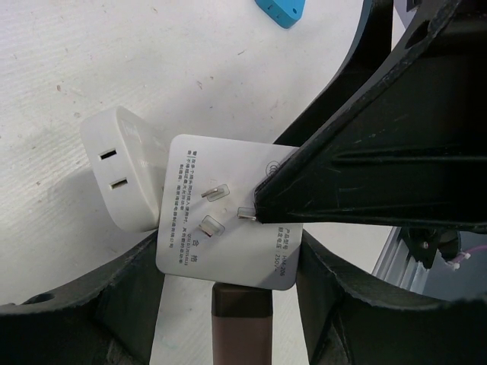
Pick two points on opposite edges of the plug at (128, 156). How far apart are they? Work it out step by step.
Actual size ≈ 5.1 cm
Opposite edges: (112, 109), (154, 228)
Apparent size = √((154 − 112)² + (228 − 109)²) = 126 px
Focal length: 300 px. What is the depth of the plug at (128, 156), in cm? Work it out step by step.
Distance = focal length × actual size / apparent size = 300 × 5.1 / 126 = 12.1 cm
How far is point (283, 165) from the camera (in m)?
0.12
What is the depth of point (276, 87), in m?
0.29
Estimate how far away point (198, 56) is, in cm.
24.5
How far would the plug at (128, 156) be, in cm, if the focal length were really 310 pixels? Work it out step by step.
Distance = focal length × actual size / apparent size = 310 × 5.1 / 126 = 12.5 cm
